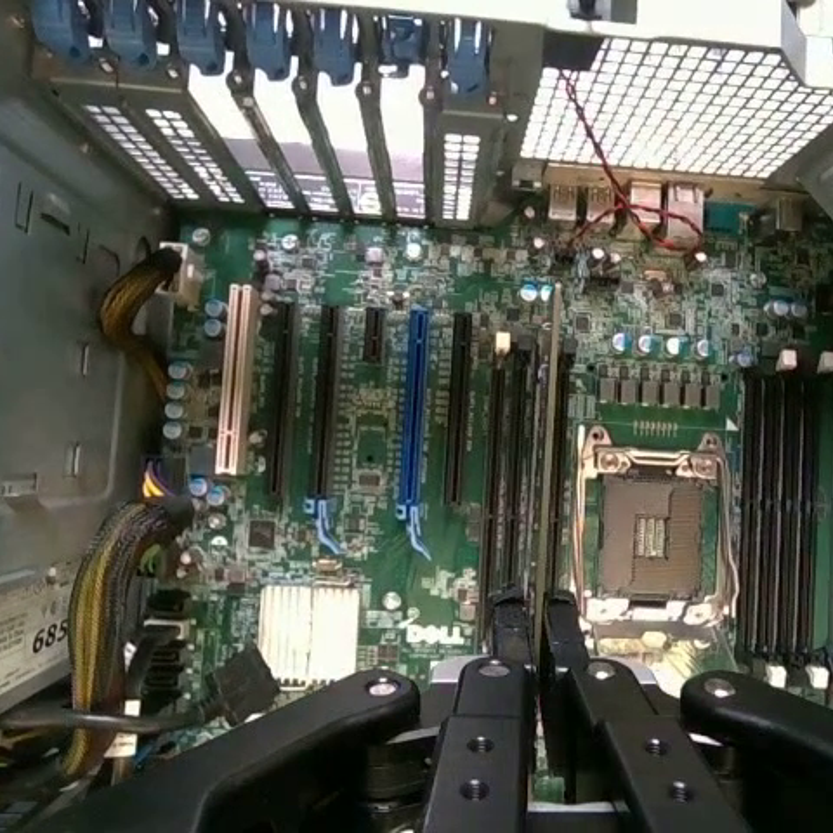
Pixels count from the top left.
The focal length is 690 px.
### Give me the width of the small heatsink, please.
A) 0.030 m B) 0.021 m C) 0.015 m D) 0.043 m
D)

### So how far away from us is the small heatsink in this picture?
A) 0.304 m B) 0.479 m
A)

